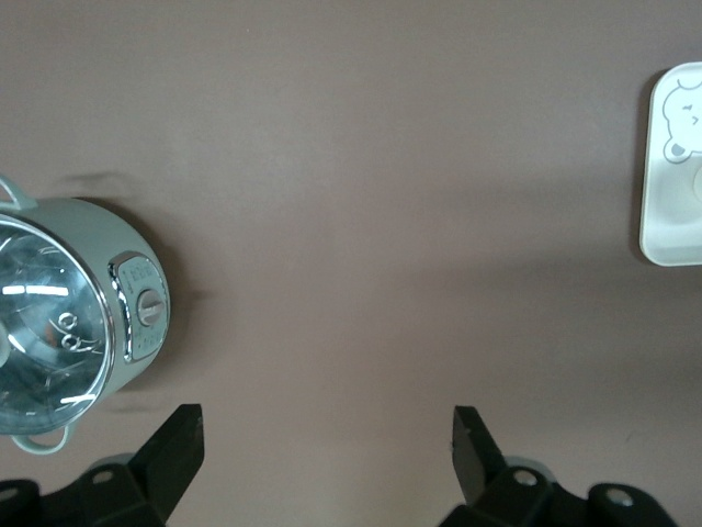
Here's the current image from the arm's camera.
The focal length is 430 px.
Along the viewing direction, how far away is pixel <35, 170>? 52.8 cm
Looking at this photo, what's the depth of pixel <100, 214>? 48.8 cm
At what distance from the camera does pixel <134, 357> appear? 46.4 cm
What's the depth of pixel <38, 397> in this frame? 48.5 cm
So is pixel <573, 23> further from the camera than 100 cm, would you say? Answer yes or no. No
